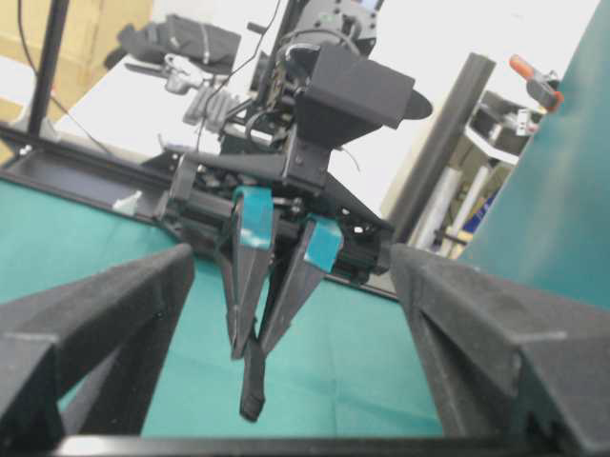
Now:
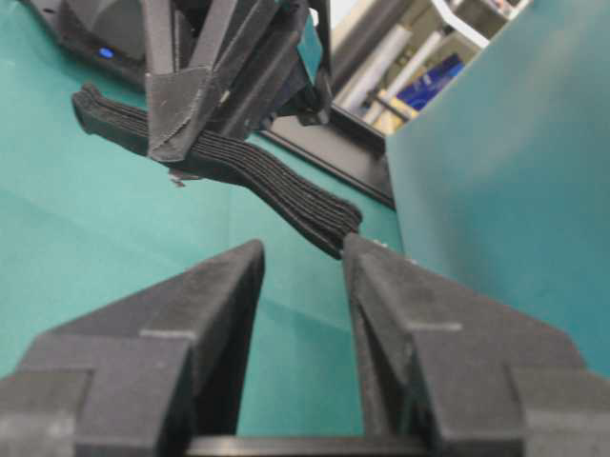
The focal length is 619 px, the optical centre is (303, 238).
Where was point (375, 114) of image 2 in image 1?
[447, 249]
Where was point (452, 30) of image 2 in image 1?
[497, 161]
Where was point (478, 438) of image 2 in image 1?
on the gripper
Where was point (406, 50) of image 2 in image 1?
[463, 187]
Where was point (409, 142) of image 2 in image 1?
[466, 264]
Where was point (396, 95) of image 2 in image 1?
[463, 228]
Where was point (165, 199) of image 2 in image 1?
[281, 342]
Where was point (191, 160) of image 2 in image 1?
moved
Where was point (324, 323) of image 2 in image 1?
[421, 416]
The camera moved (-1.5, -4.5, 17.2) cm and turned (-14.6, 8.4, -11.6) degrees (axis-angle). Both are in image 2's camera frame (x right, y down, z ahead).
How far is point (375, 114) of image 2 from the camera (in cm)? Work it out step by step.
Same point in image 1: (447, 249)
Lens distortion: small
With the camera's turn undone = (447, 249) rotated by (14.6, -8.4, 11.6) degrees = (367, 111)
Disparity in x = 367 − 375 = -8 px, too small to triangulate
Depth ≈ 269.6 cm
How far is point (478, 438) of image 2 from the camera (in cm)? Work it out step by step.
Same point in image 1: it moves with the camera, so can't triangulate
Depth ≈ 6.9 cm
